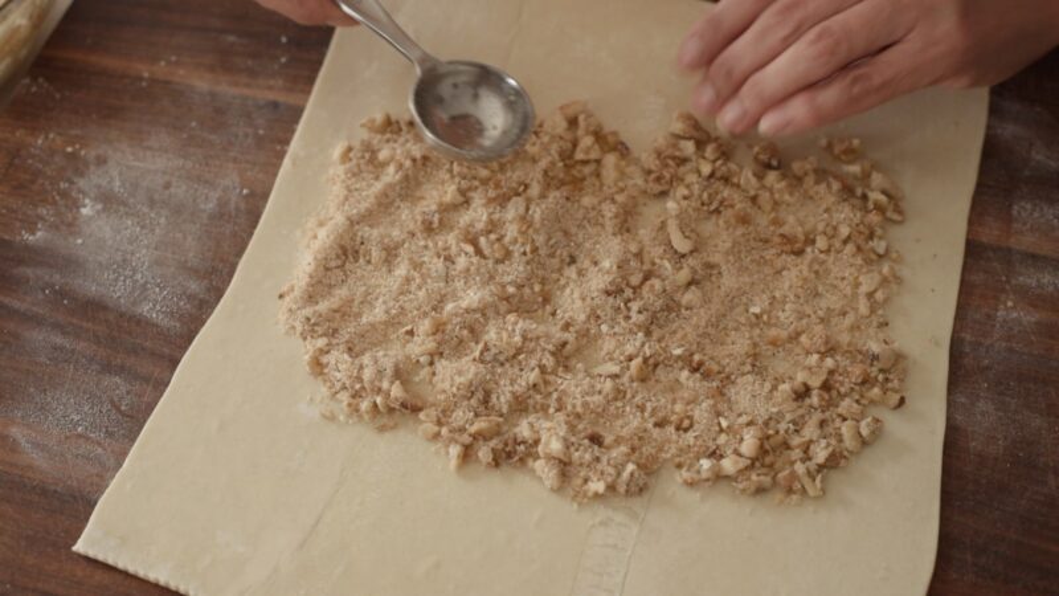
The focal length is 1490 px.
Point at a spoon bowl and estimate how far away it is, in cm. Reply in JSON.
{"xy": [471, 110], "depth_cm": 51.4}
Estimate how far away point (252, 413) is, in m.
0.470
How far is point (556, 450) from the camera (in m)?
0.450
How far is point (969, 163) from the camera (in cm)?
50.6
